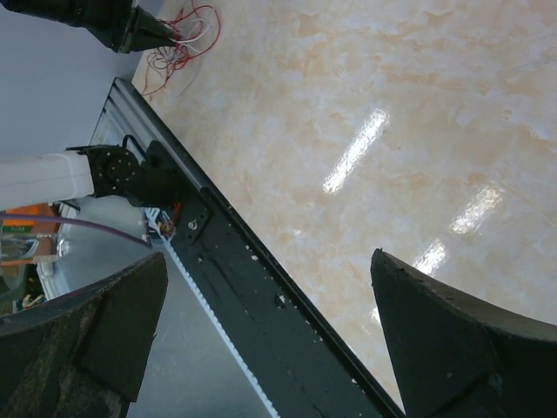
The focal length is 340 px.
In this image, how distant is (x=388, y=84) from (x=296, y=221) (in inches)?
7.04

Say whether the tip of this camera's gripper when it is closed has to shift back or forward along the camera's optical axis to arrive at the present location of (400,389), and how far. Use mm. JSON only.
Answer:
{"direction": "back", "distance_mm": 31}

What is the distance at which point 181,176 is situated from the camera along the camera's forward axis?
1.747ft

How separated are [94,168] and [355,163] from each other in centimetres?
31.8

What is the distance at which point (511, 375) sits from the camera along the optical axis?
0.207ft

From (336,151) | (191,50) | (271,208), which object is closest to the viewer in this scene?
(336,151)

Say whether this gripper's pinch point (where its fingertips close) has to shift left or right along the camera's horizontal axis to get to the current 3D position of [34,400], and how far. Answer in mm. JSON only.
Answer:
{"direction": "left", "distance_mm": 44}

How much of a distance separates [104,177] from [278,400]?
353mm

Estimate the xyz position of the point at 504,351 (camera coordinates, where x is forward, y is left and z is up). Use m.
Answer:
(0.065, -0.044, -0.027)

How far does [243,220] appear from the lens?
0.466 metres

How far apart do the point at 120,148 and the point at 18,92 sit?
324 millimetres

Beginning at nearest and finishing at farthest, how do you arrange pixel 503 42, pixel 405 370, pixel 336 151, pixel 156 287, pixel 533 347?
pixel 533 347 < pixel 405 370 < pixel 156 287 < pixel 503 42 < pixel 336 151

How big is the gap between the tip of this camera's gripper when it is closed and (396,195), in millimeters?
225

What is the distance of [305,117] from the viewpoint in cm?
40.4

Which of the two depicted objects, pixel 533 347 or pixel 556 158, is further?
pixel 556 158

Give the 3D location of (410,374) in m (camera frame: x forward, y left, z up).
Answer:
(0.108, -0.042, -0.052)

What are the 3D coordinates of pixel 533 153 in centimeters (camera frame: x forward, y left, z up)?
(26.9, -20.4, 4.6)

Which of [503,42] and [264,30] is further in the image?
[264,30]

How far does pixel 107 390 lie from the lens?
3.74 inches

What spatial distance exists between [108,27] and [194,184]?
0.760 feet

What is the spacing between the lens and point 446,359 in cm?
8.6

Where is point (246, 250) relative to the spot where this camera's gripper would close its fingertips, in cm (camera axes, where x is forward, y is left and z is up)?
(30.6, 3.8, -3.1)

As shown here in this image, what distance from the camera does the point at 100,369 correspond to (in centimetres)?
9.1

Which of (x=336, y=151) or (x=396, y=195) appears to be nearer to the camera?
(x=396, y=195)

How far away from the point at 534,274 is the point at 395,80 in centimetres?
21.2

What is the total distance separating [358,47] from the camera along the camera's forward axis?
36.4 cm

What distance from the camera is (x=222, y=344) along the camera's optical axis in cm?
47.2
